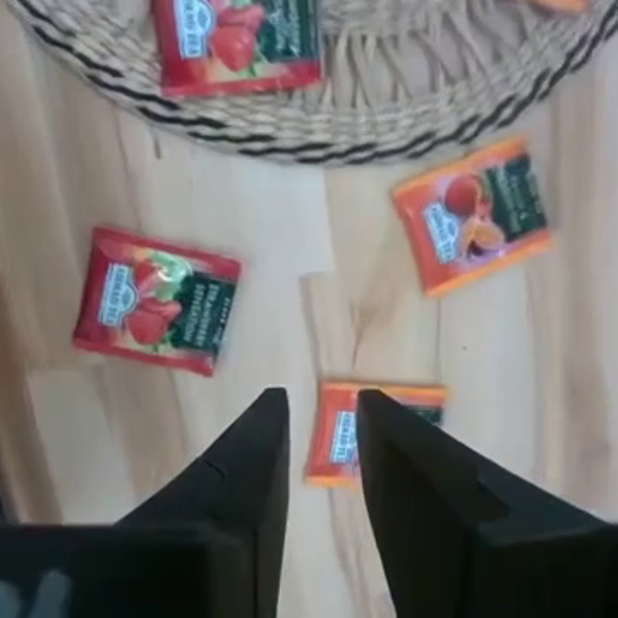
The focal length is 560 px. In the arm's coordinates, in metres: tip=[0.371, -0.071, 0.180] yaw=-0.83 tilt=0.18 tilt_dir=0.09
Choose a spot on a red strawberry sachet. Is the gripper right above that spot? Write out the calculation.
Red strawberry sachet: pixel (158, 284)
Where the gripper would land: (255, 270)
Offset right in the image: about -0.050 m
Offset up in the image: about -0.006 m
Image right, in the arm's axes = (cos(yaw), sin(yaw)) = (cos(-0.83), sin(-0.83)) = (0.675, -0.738)
Image up, in the arm's axes = (-sin(yaw), cos(yaw)) = (0.738, 0.675)
Move = offset right * image right + offset up * image up = -0.050 * (0.675, -0.738) + (-0.006) * (0.738, 0.675) = (-0.038, 0.033) m
Goal = tip + move = (0.371, -0.071) + (-0.038, 0.033) = (0.333, -0.038) m
Length of the move = sqrt((-0.038)^2 + 0.033^2) = 0.050 m
Lined up (within 0.02 m)? 0.050 >= 0.02, so no
